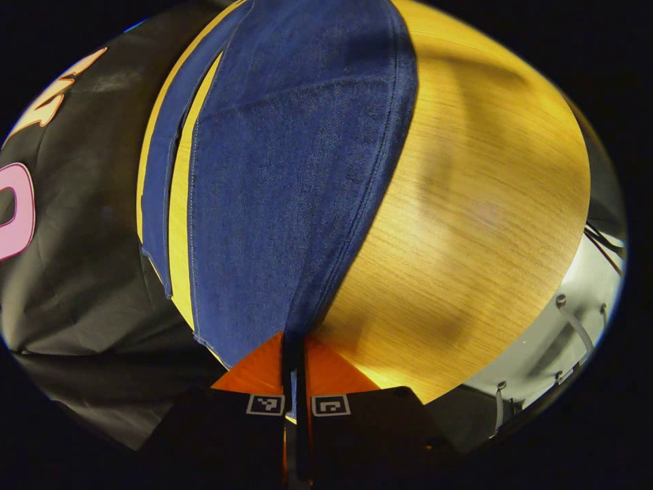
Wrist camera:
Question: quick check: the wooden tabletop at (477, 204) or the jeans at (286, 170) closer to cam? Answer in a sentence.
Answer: The wooden tabletop is nearer.

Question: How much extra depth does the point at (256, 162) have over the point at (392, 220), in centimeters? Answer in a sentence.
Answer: It's 3.9cm deeper.

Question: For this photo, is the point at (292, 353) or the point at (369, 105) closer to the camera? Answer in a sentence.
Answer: Pretty sure it's the point at (369, 105).

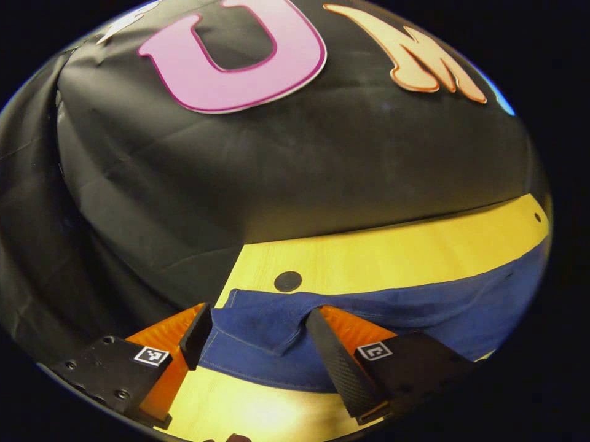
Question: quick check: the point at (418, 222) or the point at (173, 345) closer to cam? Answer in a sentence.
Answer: The point at (173, 345) is nearer.

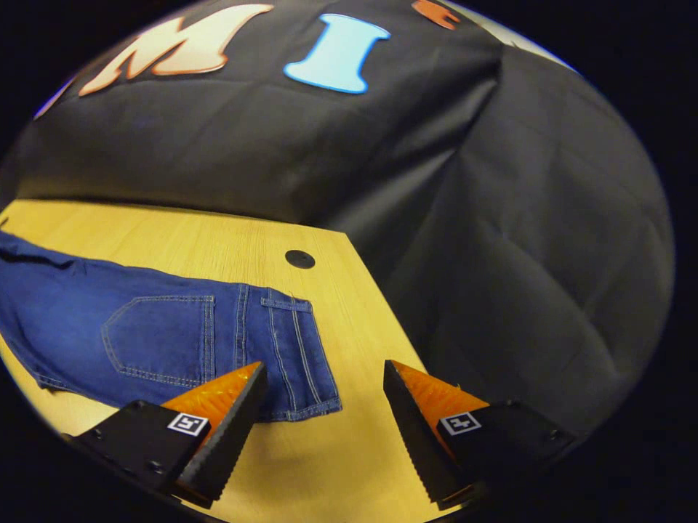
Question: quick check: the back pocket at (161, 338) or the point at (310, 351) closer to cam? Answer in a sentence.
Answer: The back pocket at (161, 338) is nearer.

